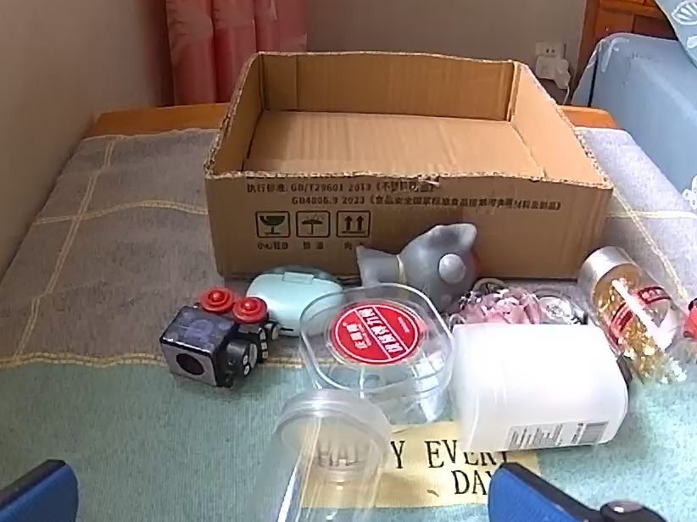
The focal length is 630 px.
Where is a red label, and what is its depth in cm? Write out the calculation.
Location: (377, 345)
Endpoints: (333, 323), (420, 343)
Size in the image = √((420 - 333)² + (343 - 323)²) = 89 px
Physical size ≈ 4.6 cm
Distance = focal length × physical size / size in the image = 630 × 4.6 / 89 = 32.6 cm
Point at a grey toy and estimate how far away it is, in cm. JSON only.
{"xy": [432, 256], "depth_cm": 34.9}
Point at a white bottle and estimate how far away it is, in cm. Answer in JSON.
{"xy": [538, 389], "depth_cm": 28.0}
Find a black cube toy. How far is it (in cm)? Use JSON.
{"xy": [216, 336], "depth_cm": 33.7}
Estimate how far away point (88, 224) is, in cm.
46.5
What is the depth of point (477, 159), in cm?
49.8
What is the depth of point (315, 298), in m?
0.366
